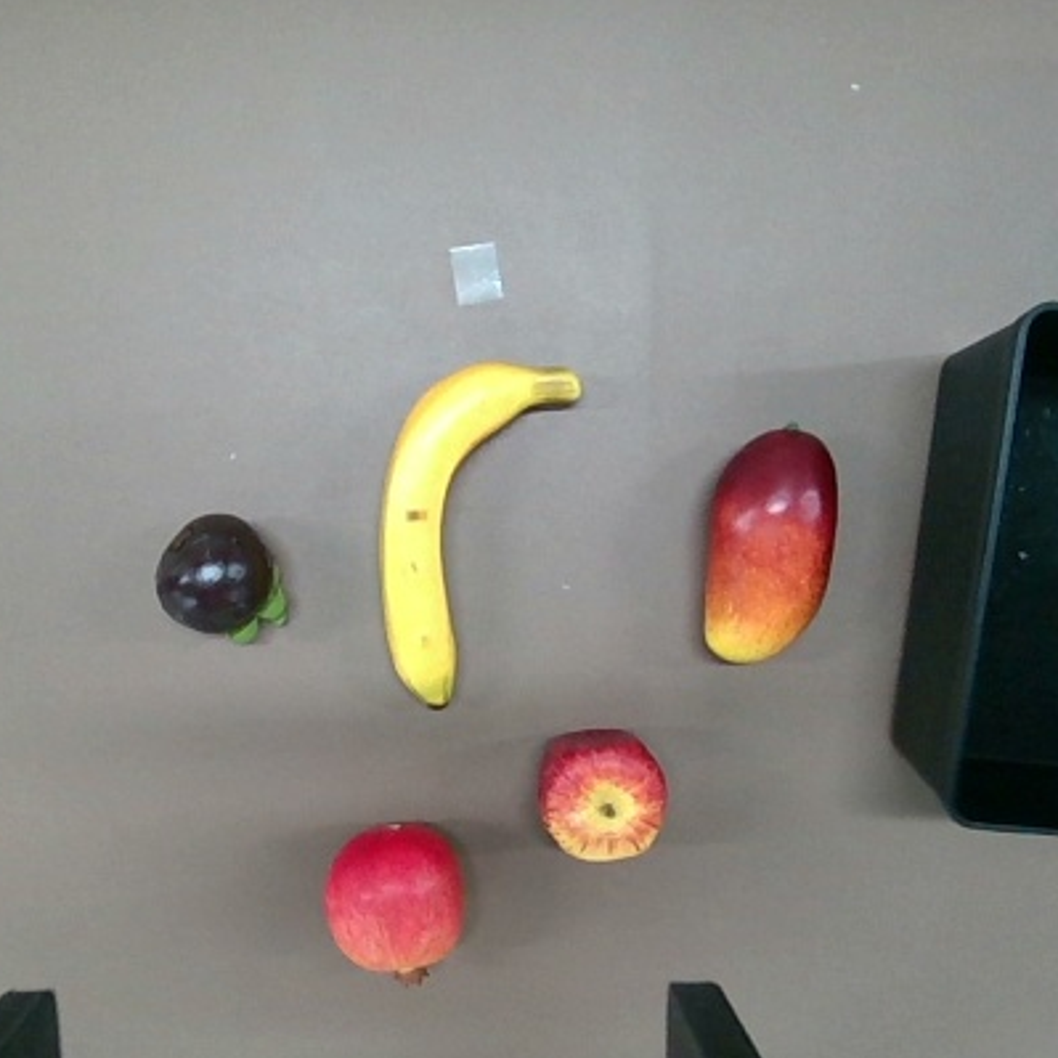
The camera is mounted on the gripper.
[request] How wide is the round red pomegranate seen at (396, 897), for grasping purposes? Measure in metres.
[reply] Roughly 0.075 m.
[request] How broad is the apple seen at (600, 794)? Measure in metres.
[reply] Somewhere near 0.065 m.
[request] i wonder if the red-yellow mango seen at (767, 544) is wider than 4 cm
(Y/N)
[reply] Y
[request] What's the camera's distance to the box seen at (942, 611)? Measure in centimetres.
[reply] Depth: 49.7 cm.
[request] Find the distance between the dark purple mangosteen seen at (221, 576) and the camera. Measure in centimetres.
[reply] I'd say 51.9 cm.
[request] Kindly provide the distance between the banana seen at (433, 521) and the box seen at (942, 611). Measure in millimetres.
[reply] About 254 mm.
